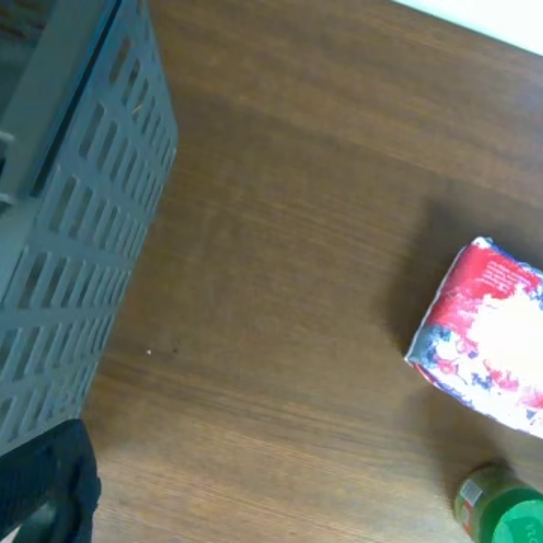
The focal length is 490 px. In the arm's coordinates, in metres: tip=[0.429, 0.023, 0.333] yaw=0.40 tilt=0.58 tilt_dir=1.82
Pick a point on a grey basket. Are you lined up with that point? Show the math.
Grey basket: at (2, 228)
Going straight down, the gripper lands at: (298, 354)
Error right in the picture ~ -0.108 m
Error up in the picture ~ 0.054 m
Picture right, in the arm's axes = (cos(yaw), sin(yaw)) = (cos(0.40), sin(0.40)) = (0.921, 0.389)
Picture up, in the arm's axes = (-sin(yaw), cos(yaw)) = (-0.389, 0.921)
Move = error right * picture right + error up * picture up = -0.108 * (0.921, 0.389) + 0.054 * (-0.389, 0.921) = (-0.120, 0.008) m
New position = tip + move = (0.429, 0.023) + (-0.120, 0.008) = (0.309, 0.031) m
Distance to move = sqrt((-0.120)**2 + 0.008**2) = 0.120 m
Lined up (within 0.02 m)? 0.120 >= 0.02, so no
